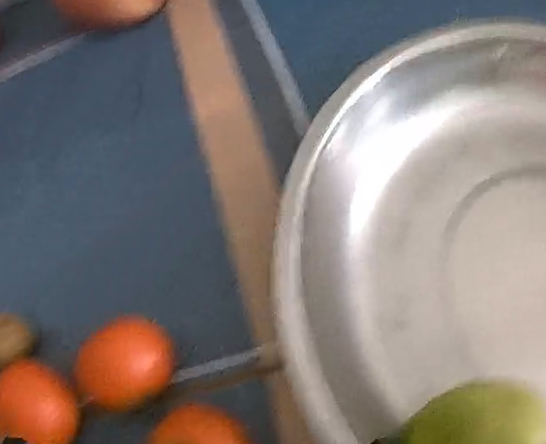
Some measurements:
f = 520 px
Assess if the surface at column 109, row 416 is at a larger distance from the camera than the surface at column 18, row 22.
no
Is the distance from the camera to the surface at column 324, row 348 greater than the distance to the surface at column 182, row 2?
no
How far does the surface at column 311, row 288 sit from the surface at column 324, row 348 in inches? Leave out the unit.
0.8
Identify the one closer to the camera: the surface at column 414, row 45 or the surface at column 311, row 288.
surface at column 311, row 288
Could you work out the distance between the surface at column 121, row 392 and the surface at column 182, row 2 in inches? Leave out the unit.
9.2
What's the camera depth reading for the surface at column 121, row 392 in inches? Leave out the unit.
6.7
Measure the surface at column 18, row 22 to the surface at column 109, row 416, straight line. I need it in inches. Leave out the unit.
11.7
